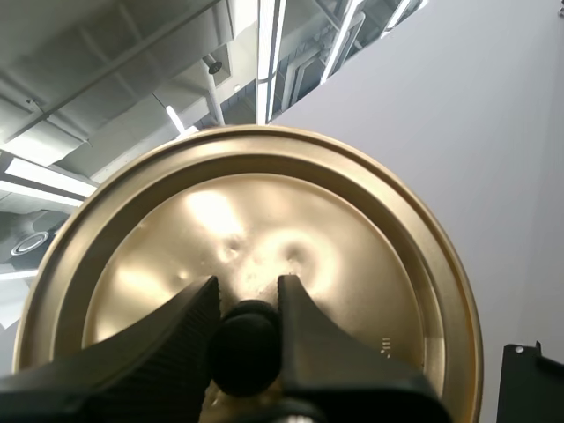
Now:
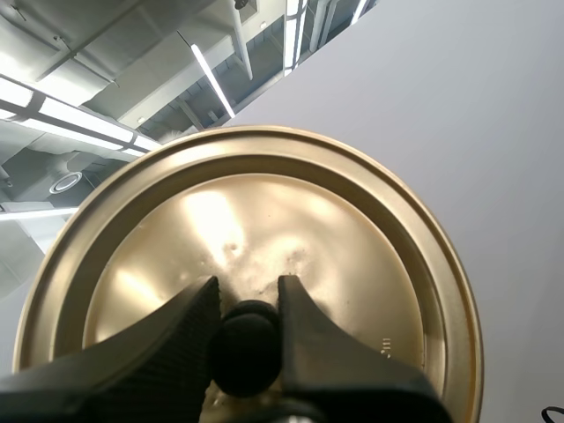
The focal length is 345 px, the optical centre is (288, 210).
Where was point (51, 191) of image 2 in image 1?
[13, 253]
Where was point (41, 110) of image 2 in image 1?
[8, 170]
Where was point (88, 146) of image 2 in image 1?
[57, 205]
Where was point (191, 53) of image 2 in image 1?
[166, 114]
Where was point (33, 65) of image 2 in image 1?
[3, 127]
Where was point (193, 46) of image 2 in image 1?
[168, 107]
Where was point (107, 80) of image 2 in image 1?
[80, 140]
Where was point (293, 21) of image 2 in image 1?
[265, 84]
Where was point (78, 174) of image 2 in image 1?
[45, 233]
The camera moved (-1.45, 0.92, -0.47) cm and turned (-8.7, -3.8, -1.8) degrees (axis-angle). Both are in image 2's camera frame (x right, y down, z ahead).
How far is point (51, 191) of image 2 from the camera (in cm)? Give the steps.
Same point in image 1: (13, 253)
Lens distortion: small
Corrected for the turn = (13, 253) rotated by (8.7, 3.8, 1.8) degrees = (50, 192)
Disparity in x = 50 - 51 = -1 px, too small to triangulate
Depth by eye: about 300.8 cm
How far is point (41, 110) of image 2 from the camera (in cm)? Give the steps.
Same point in image 1: (8, 170)
Lens distortion: small
Corrected for the turn = (8, 170) rotated by (8.7, 3.8, 1.8) degrees = (38, 111)
Disparity in x = 38 - 41 = -3 px, too small to triangulate
Depth by eye: about 175.5 cm
